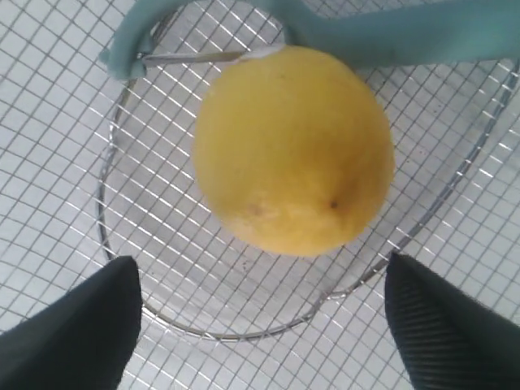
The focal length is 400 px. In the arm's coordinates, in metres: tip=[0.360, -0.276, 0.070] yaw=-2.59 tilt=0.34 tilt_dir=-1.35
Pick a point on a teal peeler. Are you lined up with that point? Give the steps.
Teal peeler: pixel (452, 30)
Going straight down, the gripper lands at: (250, 249)
Offset right in the image ≈ 0.064 m
Offset up in the image ≈ 0.081 m
Image right, in the arm's axes = (cos(yaw), sin(yaw)) = (cos(-2.59), sin(-2.59)) = (-0.852, -0.524)
Image up, in the arm's axes = (-sin(yaw), cos(yaw)) = (0.524, -0.852)
Move = offset right × image right + offset up × image up = 0.064 × (-0.852, -0.524) + 0.081 × (0.524, -0.852) = (-0.012, -0.103) m
Target = tip + move = (0.360, -0.276) + (-0.012, -0.103) = (0.348, -0.379) m
Distance to move = √((-0.012)² + (-0.103)²) = 0.104 m
Lined up (within 0.02 m)? 0.104 ≥ 0.02, so no
